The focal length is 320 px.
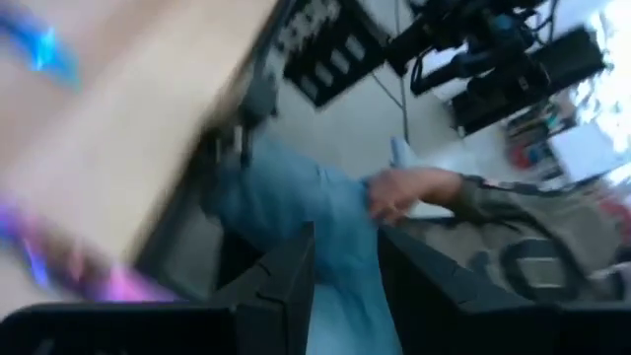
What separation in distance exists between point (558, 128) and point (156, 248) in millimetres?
3159

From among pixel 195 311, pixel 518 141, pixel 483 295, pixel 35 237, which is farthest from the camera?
pixel 518 141

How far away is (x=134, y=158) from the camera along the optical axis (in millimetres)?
242

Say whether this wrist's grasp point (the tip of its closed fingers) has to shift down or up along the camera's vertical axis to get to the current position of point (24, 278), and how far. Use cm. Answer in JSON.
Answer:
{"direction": "down", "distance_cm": 3.4}

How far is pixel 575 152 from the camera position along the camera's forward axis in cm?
248.5

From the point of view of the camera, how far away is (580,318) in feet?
0.116

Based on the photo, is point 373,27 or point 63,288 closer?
point 63,288

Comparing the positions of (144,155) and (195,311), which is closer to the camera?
(195,311)

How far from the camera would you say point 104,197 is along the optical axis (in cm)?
21.5

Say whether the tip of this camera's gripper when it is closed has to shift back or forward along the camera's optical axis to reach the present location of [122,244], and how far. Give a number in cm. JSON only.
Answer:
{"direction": "forward", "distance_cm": 10.4}

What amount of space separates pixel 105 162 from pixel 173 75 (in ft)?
0.384

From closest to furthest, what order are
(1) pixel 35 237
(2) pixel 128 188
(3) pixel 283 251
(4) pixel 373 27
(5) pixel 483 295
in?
1. (5) pixel 483 295
2. (3) pixel 283 251
3. (1) pixel 35 237
4. (2) pixel 128 188
5. (4) pixel 373 27

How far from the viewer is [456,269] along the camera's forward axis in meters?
0.072

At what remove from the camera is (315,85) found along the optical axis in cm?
67.0

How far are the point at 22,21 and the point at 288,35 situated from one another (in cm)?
46.2

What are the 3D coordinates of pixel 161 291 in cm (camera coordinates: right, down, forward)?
(-10.9, 7.7, 21.9)

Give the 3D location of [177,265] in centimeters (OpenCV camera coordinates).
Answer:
(-10.3, 6.3, 23.4)

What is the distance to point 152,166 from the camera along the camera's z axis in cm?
25.1

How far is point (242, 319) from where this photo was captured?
37mm

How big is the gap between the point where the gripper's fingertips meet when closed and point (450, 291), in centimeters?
5.0

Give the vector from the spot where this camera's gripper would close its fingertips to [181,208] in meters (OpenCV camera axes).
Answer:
(-0.114, 0.002, 0.134)

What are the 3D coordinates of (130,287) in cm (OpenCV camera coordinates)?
(-12.3, 7.0, 20.7)

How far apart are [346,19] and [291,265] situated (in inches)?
23.90

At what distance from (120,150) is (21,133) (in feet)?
0.183

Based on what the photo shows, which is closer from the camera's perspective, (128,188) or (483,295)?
(483,295)

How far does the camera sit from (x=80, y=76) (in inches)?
9.12
